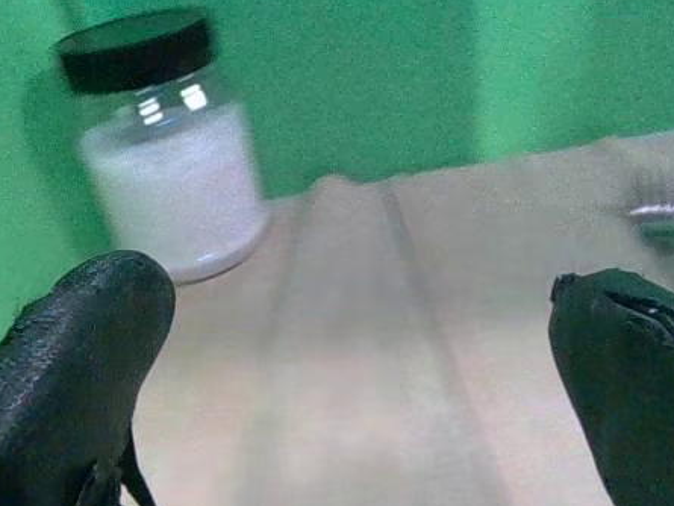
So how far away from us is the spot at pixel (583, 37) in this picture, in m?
0.446 m.

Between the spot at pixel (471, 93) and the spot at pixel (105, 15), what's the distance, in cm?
27.2 cm.

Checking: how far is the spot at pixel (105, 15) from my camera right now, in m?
0.421 m.

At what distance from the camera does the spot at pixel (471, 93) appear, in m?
0.463 m.

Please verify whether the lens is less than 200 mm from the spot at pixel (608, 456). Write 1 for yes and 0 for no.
1

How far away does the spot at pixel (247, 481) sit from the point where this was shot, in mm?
277 mm.

